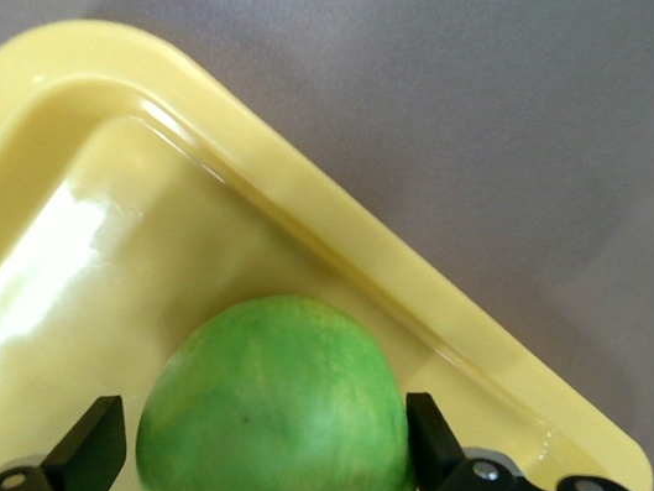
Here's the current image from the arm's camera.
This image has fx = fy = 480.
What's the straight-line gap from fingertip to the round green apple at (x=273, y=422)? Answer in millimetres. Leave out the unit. 56
